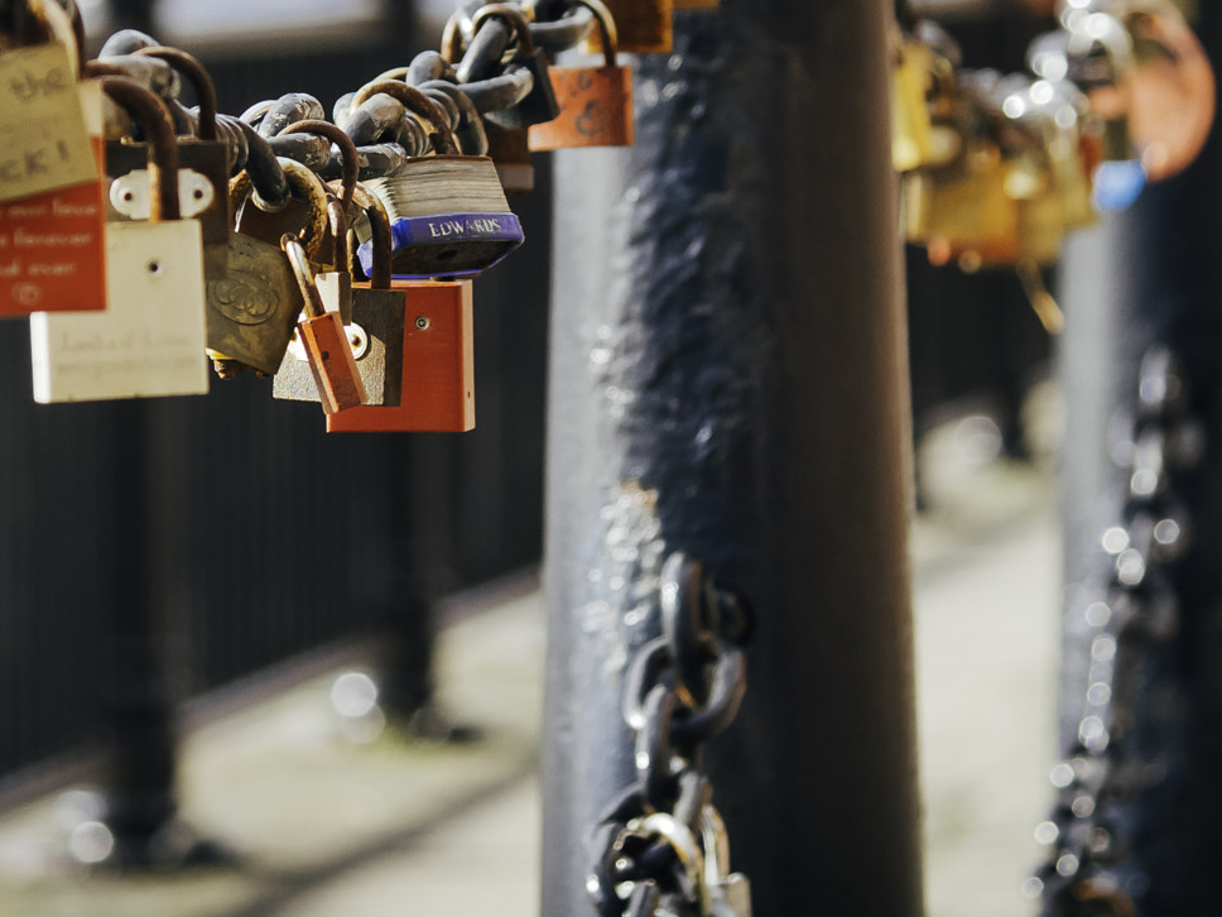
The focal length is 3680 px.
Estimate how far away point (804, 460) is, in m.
1.224
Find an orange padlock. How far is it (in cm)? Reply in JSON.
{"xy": [22, 248], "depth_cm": 104.7}
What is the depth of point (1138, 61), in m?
1.605
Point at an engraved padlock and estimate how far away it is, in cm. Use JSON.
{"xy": [138, 294], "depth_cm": 107.3}
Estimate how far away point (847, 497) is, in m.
1.234
